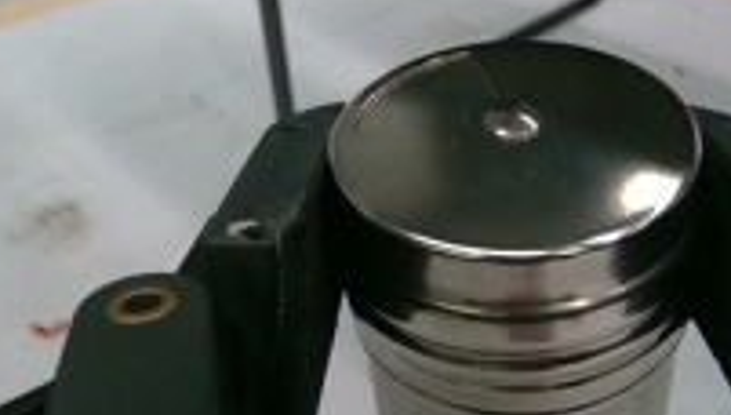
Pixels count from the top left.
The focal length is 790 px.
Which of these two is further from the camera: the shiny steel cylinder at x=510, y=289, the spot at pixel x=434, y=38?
The spot at pixel x=434, y=38
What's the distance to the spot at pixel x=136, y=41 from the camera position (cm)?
~39.6 cm
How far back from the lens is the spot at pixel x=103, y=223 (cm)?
~28.6 cm
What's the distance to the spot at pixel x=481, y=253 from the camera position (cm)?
~7.1 cm
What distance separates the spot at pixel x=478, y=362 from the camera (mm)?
~77 mm
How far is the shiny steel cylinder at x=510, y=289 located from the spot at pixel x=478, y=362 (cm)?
~0.9 cm
